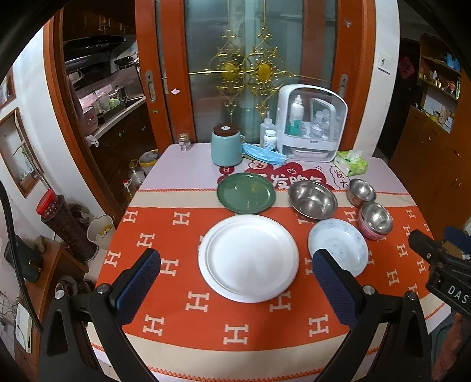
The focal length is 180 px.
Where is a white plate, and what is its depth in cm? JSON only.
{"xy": [249, 259], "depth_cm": 40.0}
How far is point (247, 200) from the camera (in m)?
0.533
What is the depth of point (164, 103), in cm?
69.2
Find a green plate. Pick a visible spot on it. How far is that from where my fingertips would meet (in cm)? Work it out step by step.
Where the fingertips would meet: at (234, 246), depth ~ 13.1 cm
Green plate: at (245, 192), depth ~ 55.7 cm
Forward = object depth - fingertip depth = 55.7 - 13.1 = 42.6 cm
Right of the fingertips ~ 3.6 cm
Down from the fingertips ~ -5.4 cm
Straight-line distance = sqrt(forward**2 + right**2 + down**2) = sqrt(42.6**2 + 3.6**2 + (-5.4)**2) = 43.1 cm
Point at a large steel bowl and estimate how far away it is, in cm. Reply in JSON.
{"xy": [311, 202], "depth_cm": 52.4}
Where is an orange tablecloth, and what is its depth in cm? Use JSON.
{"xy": [182, 320], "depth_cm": 29.9}
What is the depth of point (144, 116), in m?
1.701
